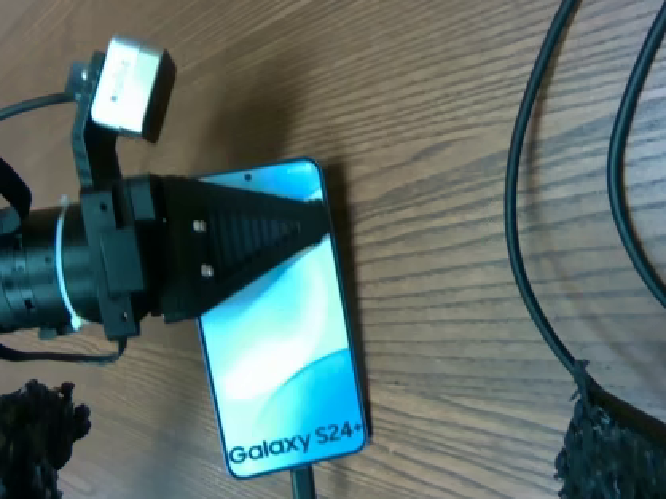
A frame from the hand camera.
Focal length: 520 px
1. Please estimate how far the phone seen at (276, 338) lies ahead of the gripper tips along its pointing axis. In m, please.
0.150 m.
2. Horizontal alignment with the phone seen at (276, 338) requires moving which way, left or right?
Left.
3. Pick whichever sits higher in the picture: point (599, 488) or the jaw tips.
The jaw tips.
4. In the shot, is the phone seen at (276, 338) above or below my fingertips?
Above.
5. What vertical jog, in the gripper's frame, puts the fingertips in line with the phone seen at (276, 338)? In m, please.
Down 0.096 m.
